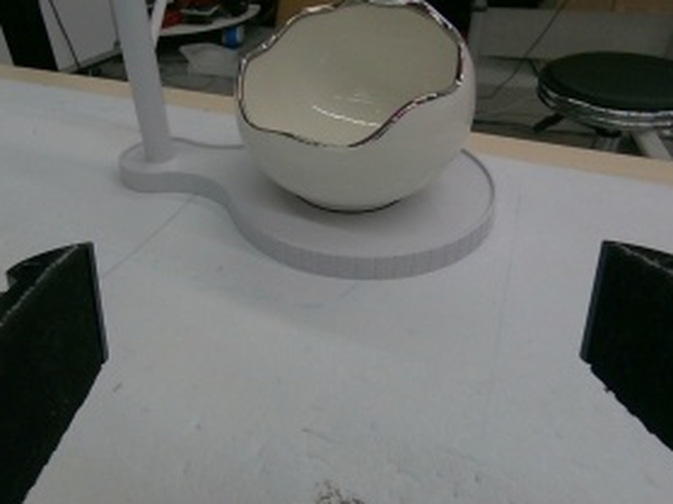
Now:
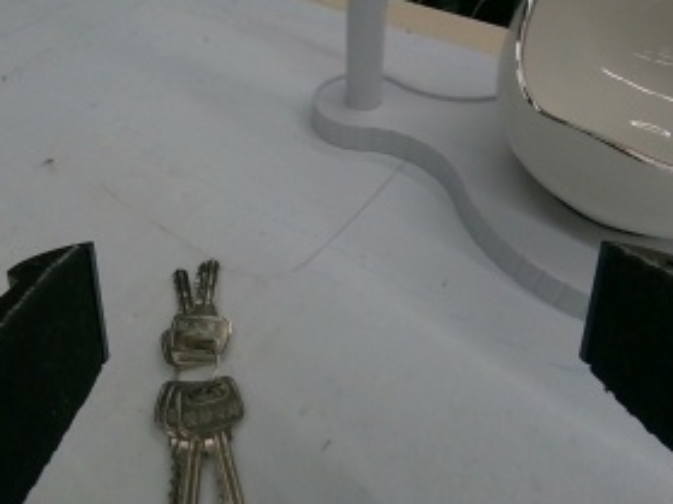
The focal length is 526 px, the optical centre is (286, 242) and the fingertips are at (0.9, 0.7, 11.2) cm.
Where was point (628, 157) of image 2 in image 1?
[309, 146]
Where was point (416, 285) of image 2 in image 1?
[198, 273]
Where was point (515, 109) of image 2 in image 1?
[245, 133]
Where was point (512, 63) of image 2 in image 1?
[236, 102]
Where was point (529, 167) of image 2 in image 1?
[275, 179]
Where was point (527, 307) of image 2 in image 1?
[281, 273]
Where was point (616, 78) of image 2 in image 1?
[321, 111]
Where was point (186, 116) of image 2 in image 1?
[13, 187]
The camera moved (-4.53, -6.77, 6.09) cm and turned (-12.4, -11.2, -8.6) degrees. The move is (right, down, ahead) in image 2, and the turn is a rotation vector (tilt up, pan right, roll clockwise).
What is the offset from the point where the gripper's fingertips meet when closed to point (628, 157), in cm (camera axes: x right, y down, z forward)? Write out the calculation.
In image 1: (309, 146)
Lens distortion: small
With the camera's turn undone = (309, 146) rotated by (12.4, 11.2, 8.6) degrees = (444, 30)
Disparity in x = 444 - 628 = -184 px
Pixels from centre = 444 - 286 = 158 px
Depth = (focal length × move right - pixels from centre × move ahead) / disparity = (526 × (-4.53) - 158 × 6.09) / (-184) = (-2382.78 - 962.22) / (-184) = -3345 / (-184) = 18.2 cm
Right of the camera ≈ 12.0 cm
Down from the camera ≈ -3.0 cm
Offset = (right, down, depth) - fingertips = (12.0, -3.0, 18.2) - (0.9, 0.7, 11.2) = (11.1, -3.7, 7.0) cm
Between the fingers? no
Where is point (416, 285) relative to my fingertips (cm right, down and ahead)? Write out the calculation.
In image 1: (198, 273)
Lens distortion: small
With the camera's turn undone = (198, 273) rotated by (12.4, 11.2, 8.6) degrees = (306, 153)
Disparity in y = 153 - 285 = -132 px
Pixels from centre = 153 - 242 = -89 px
Depth = (focal length × move down - pixels from centre × move ahead) / disparity = (526 × (-6.77) - (-89) × 6.09) / (-132) = (-3561.02 - (-542.01)) / (-132) = -3019.01 / (-132) = 22.9 cm
Right of the camera = (x - centre x) × depth / focal length = (416 - 286) × 22.9 / 526 = 5.7 cm
Down from the camera = (y - centre y) × depth / focal length = (285 - 242) × 22.9 / 526 = 1.9 cm
Offset = (right, down, depth) - fingertips = (5.7, 1.9, 22.9) - (0.9, 0.7, 11.2) = (4.8, 1.2, 11.7) cm
Between the fingers? no
